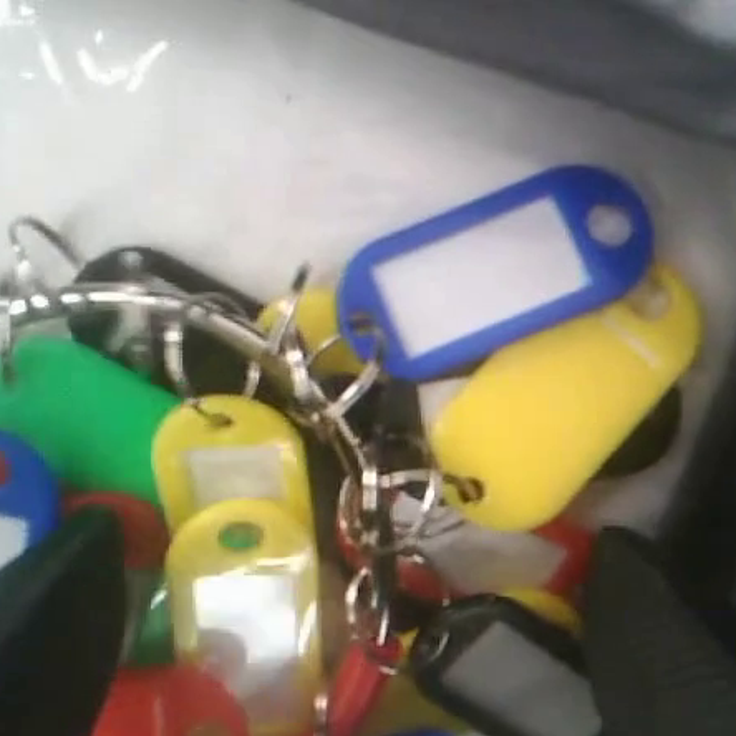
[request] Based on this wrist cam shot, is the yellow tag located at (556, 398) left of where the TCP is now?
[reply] Nope.
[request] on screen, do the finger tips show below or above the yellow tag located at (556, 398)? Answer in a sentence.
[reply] The finger tips appear below the yellow tag located at (556, 398) in the shot.
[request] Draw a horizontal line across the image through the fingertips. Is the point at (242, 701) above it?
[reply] Nope.
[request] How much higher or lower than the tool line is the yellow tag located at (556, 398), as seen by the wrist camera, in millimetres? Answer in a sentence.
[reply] In the gripper's frame, the yellow tag located at (556, 398) sits relative to its pointing line, up or down, at 29 mm up.
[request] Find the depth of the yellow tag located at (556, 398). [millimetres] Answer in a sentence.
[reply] The distance between the camera and the yellow tag located at (556, 398) comes out to 110 mm.
